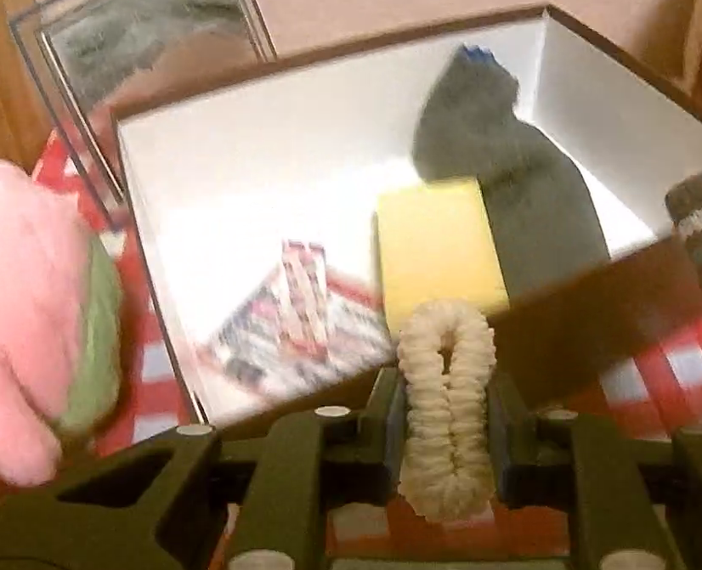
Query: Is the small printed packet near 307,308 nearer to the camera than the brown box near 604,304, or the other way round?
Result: the brown box
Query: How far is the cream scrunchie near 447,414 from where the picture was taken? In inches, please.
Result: about 5.5 in
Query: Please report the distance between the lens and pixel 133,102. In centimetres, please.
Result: about 37.7 cm
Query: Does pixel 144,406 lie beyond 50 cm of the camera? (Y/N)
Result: N
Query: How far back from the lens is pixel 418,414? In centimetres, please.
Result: about 14.3 cm
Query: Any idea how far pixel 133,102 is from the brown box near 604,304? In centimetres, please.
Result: about 30.4 cm
